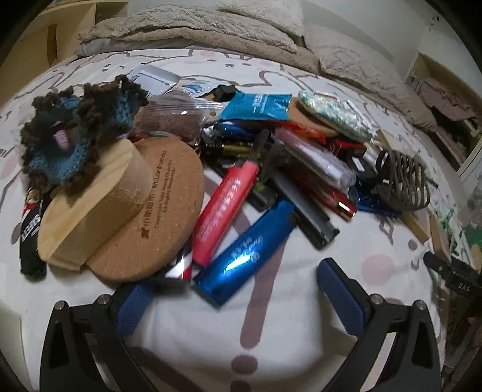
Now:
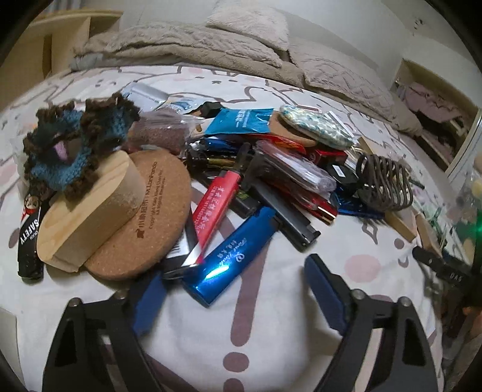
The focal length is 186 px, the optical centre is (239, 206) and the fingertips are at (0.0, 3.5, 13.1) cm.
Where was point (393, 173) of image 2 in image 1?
[412, 171]
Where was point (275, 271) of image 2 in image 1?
[291, 271]
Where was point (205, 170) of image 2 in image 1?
[220, 158]
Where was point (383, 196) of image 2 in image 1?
[402, 194]
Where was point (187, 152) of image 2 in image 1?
[200, 138]
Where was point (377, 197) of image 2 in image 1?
[397, 195]
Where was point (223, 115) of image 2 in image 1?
[238, 99]
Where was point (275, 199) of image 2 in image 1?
[294, 193]
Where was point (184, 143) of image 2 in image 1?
[198, 129]
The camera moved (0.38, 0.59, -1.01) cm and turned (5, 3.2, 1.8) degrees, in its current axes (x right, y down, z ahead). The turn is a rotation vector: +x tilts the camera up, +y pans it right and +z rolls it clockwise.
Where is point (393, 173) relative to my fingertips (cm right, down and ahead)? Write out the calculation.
Same point in image 1: (412, 171)
Lens distortion: too large to triangulate
Depth ≈ 15.6 cm
Right of the camera ≈ 17.8 cm
Down from the camera ≈ -3.8 cm
Offset = (right, down, depth) − fingertips = (17.8, -3.8, 15.6) − (0.0, 3.5, 13.1) = (17.8, -7.3, 2.5) cm
Between the fingers? no
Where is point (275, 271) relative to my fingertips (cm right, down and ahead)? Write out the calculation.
Same point in image 1: (291, 271)
Lens distortion: small
Without the rotation = (291, 271) rotated by (-5, -3.2, -1.8) degrees = (284, 287)
Shift in y = 287 − 271 = 16 px
Pixels from centre = 287 − 206 = 81 px
Depth = (focal length × move down − pixels from centre × move ahead) ÷ shift = (186 × 0.59 − 81 × (-1.01)) ÷ 16 = (109.74 − (-81.81)) ÷ 16 = 191.55 ÷ 16 = 12.0 cm
Right of the camera ≈ 2.5 cm
Down from the camera ≈ 4.4 cm
Offset = (right, down, depth) − fingertips = (2.5, 4.4, 12.0) − (0.0, 3.5, 13.1) = (2.5, 0.9, -1.1) cm
Between the fingers? maybe
